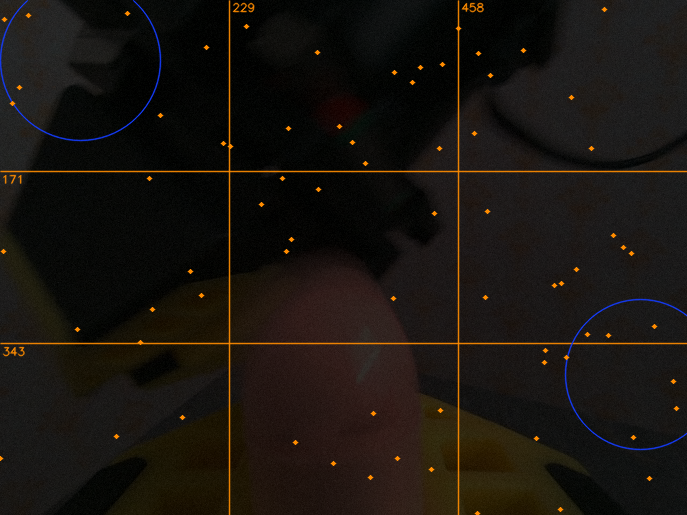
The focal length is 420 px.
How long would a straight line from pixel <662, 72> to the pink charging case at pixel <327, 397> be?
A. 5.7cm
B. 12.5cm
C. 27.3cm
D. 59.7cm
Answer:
D. 59.7cm
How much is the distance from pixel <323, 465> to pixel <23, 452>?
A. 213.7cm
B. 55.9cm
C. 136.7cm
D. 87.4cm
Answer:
B. 55.9cm
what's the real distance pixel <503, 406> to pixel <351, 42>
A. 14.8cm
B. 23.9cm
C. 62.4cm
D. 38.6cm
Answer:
C. 62.4cm
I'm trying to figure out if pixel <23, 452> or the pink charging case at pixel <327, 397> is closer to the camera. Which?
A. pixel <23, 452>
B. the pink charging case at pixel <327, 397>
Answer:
B. the pink charging case at pixel <327, 397>
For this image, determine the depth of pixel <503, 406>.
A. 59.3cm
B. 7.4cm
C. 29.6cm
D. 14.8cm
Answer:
A. 59.3cm
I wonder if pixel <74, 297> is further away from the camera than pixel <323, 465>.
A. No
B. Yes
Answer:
B. Yes
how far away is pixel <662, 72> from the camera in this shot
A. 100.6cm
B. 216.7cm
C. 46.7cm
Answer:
C. 46.7cm
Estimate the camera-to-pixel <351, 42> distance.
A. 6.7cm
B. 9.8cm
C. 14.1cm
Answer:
A. 6.7cm
